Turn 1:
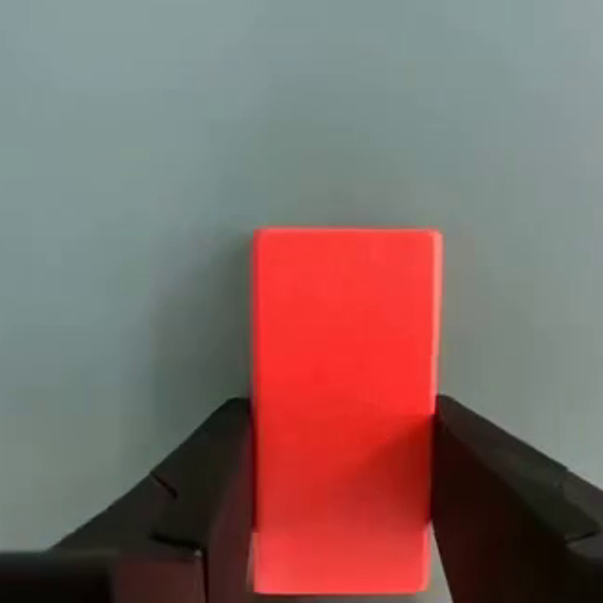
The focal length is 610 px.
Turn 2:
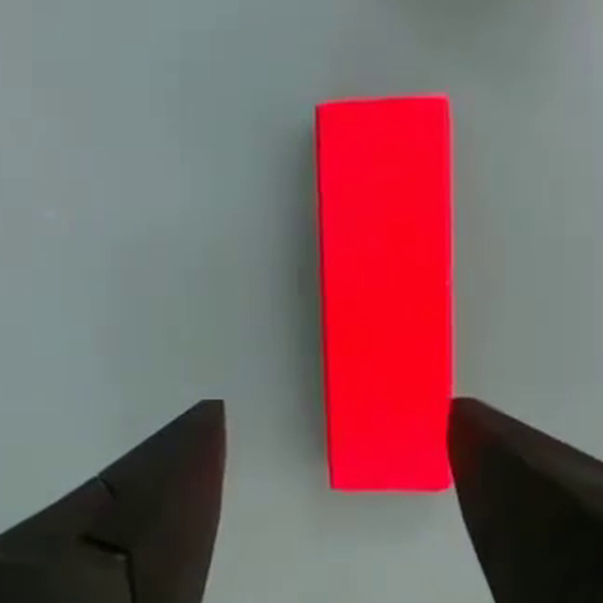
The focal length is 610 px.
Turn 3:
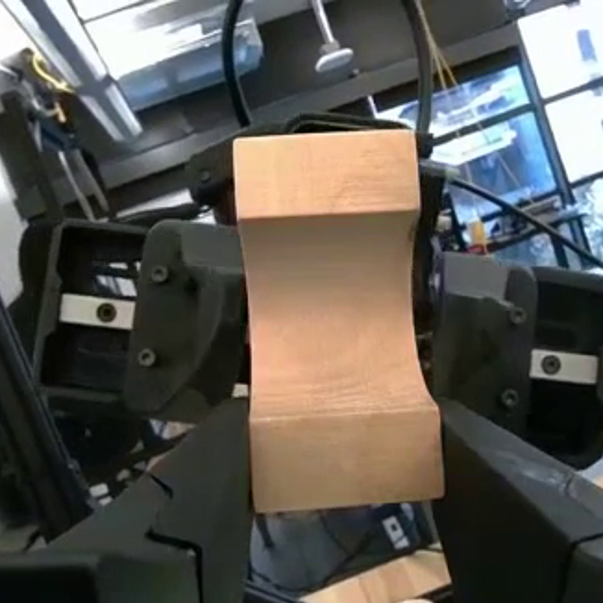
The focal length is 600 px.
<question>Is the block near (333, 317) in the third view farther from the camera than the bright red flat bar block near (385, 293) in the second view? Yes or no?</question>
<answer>No</answer>
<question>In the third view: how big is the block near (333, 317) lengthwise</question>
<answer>61 mm</answer>
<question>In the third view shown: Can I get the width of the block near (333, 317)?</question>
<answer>29 mm</answer>
